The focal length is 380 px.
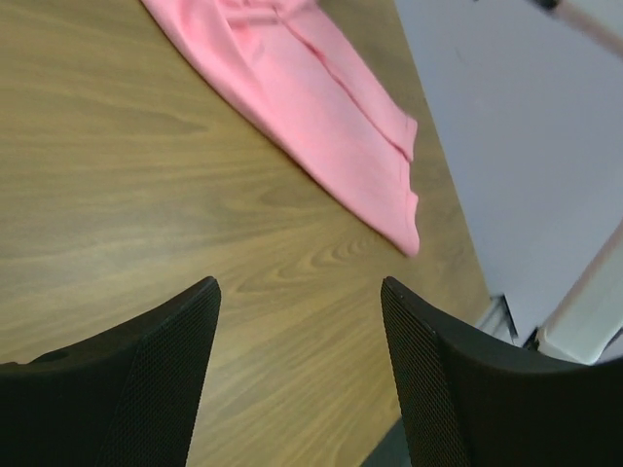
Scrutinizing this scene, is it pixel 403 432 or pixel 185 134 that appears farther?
pixel 403 432

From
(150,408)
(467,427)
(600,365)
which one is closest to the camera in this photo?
(600,365)

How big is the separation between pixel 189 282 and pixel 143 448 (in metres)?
0.181

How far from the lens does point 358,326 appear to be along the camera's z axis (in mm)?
390

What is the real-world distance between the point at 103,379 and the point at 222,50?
327 millimetres

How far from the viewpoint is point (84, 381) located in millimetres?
62

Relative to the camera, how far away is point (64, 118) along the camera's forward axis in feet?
0.731

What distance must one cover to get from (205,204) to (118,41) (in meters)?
0.127

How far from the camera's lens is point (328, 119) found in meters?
0.441

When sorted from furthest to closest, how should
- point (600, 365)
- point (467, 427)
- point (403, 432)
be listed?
point (403, 432) → point (467, 427) → point (600, 365)

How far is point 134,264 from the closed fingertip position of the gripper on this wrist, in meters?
0.133

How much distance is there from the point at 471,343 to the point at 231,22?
1.202 ft

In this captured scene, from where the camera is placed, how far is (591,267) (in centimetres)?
39.6

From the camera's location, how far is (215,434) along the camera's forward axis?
24.4cm

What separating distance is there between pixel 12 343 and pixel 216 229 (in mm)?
140

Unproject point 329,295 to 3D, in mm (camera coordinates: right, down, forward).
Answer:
(15, 54, 367)

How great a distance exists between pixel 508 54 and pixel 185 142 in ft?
2.155

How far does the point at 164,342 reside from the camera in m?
0.094

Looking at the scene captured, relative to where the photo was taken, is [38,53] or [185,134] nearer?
[38,53]

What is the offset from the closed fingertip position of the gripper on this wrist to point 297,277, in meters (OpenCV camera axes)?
(-0.009, 0.018, 0.190)

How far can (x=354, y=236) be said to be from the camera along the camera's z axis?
0.426 meters

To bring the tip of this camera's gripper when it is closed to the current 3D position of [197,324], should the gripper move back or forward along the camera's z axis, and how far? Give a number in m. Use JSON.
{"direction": "back", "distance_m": 0.029}

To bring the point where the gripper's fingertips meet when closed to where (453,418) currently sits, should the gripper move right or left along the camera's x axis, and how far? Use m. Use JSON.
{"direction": "right", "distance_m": 0.033}

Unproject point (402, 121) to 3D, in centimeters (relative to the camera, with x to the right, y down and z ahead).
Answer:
(14.3, -19.1, 61.7)

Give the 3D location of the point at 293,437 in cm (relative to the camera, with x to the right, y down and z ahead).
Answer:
(-1.6, 15.2, 29.1)

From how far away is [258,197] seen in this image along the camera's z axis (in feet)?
1.075

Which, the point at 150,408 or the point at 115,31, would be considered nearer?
the point at 150,408
